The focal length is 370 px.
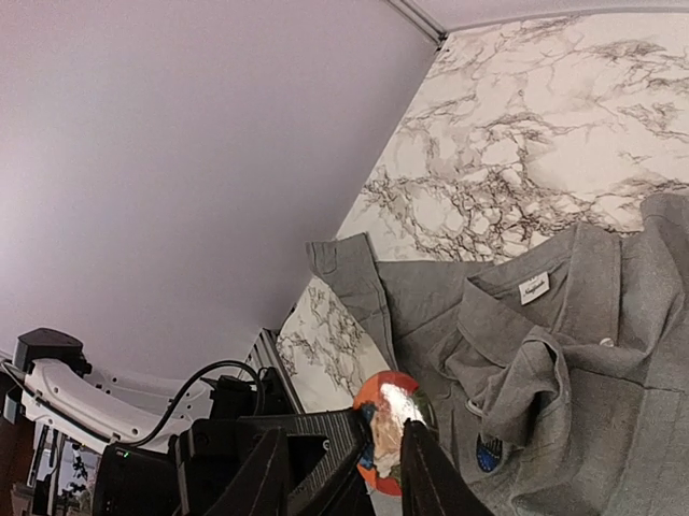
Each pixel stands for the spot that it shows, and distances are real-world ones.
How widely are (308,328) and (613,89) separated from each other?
22.34 inches

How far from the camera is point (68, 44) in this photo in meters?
0.438

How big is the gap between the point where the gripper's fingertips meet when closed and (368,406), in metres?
0.031

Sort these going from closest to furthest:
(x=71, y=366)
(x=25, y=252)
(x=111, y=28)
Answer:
1. (x=71, y=366)
2. (x=111, y=28)
3. (x=25, y=252)

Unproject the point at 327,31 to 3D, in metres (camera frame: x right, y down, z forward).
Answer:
(-0.015, -0.419, 0.609)

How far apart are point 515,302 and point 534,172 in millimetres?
149

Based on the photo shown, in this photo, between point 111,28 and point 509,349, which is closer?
point 509,349

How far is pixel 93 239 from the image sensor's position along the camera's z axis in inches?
22.40

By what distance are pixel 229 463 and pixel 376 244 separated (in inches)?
16.97

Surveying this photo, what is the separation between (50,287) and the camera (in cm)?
55.8

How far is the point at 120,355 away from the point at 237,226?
0.368 metres

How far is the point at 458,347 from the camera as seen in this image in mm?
351

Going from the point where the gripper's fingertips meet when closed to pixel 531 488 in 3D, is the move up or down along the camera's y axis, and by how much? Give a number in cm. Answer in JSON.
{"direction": "down", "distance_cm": 10.4}

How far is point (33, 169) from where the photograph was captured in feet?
1.587

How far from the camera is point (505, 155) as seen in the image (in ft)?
1.326

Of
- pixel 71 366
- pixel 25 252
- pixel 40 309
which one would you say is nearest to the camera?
pixel 71 366

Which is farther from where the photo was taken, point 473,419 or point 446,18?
point 446,18

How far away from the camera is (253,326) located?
752 millimetres

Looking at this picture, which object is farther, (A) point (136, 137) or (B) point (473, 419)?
(A) point (136, 137)

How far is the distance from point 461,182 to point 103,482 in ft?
1.568

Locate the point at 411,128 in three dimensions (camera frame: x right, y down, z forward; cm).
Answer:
(12.8, -21.5, 59.6)

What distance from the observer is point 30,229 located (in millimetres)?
512

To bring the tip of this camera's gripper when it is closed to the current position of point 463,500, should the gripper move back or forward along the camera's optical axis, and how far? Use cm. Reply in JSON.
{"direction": "back", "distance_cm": 3.6}

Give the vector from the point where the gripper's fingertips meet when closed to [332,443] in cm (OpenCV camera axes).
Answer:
(-0.3, 1.9, 3.4)

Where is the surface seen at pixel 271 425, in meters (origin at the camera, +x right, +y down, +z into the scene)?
(-0.028, 0.076, 0.152)

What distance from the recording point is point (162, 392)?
1.402 ft
